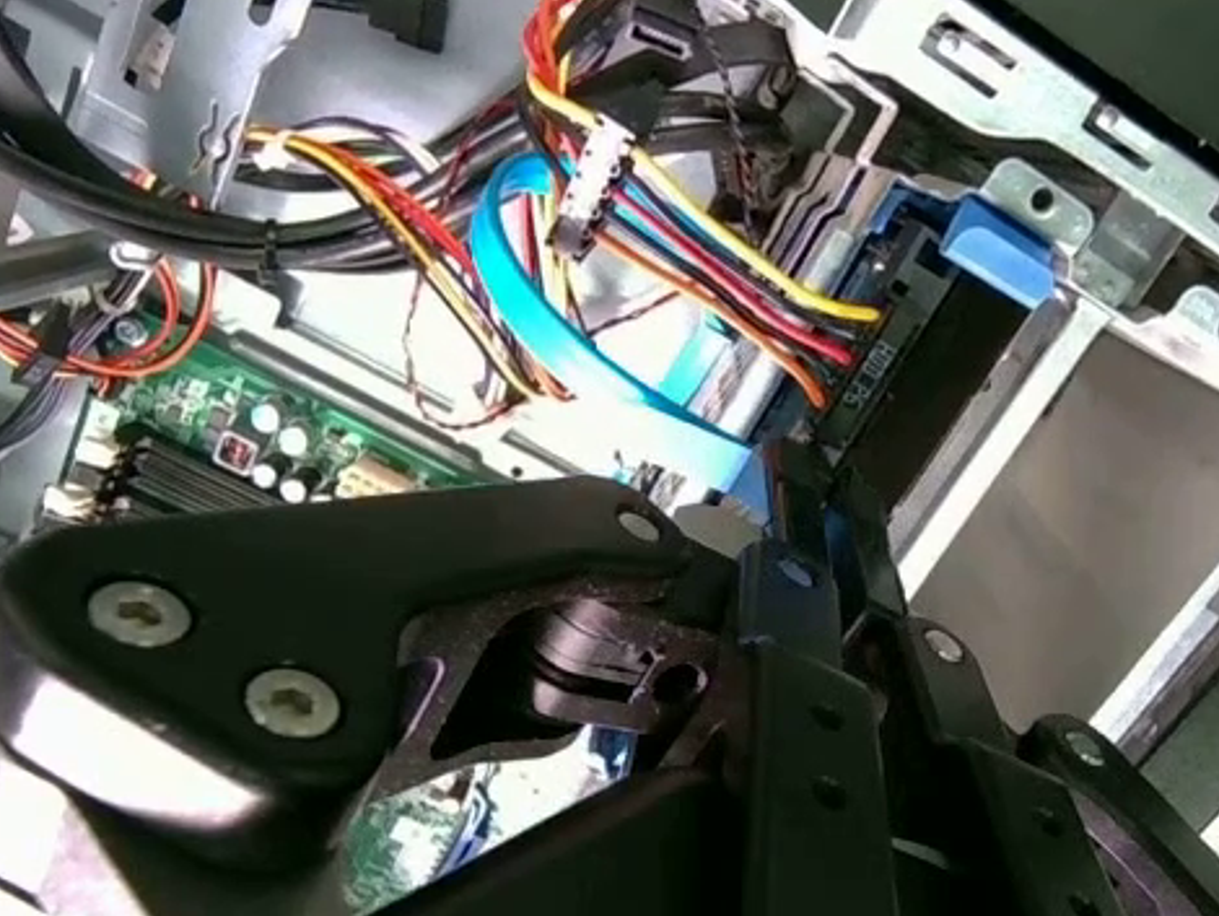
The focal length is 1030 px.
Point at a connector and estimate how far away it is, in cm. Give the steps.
Pixel: (405, 11)
Endpoints: (367, 5), (447, 27)
Size in pixels = √((447 − 367)² + (27 − 5)²) = 83 px
Real size ≈ 2.1 cm
Depth = focal length × real size ÷ size in pixels = 1030 × 2.1 ÷ 83 = 26.1 cm
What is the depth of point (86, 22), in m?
0.260
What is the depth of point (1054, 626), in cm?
24.6
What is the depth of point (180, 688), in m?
0.067
